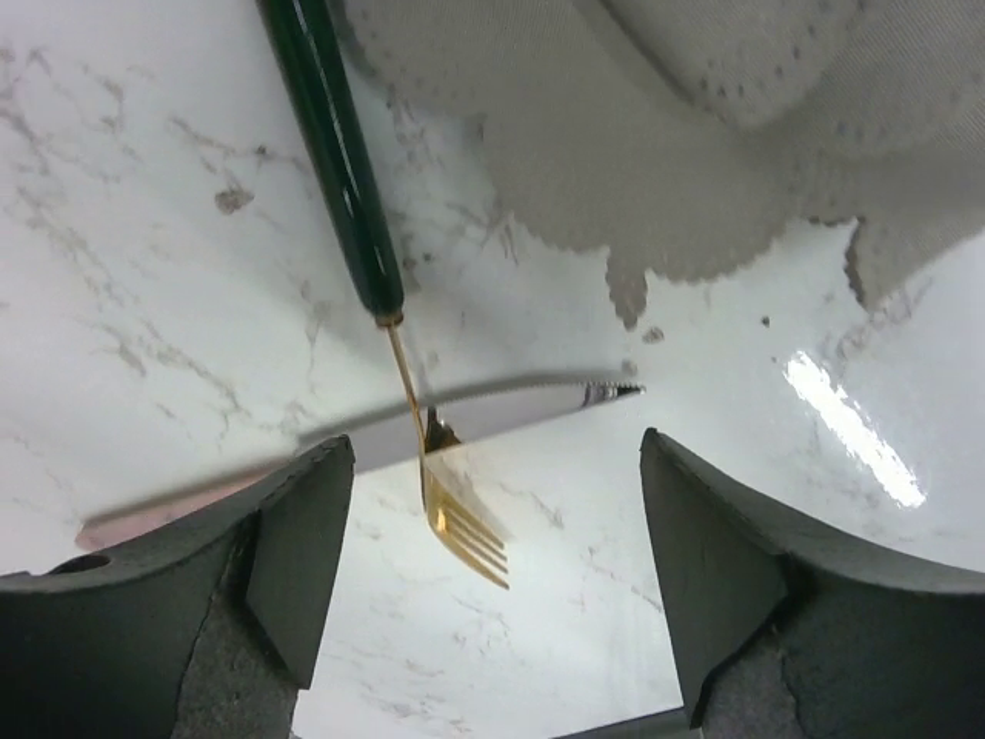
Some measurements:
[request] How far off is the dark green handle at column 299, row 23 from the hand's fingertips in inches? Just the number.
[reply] 3.9
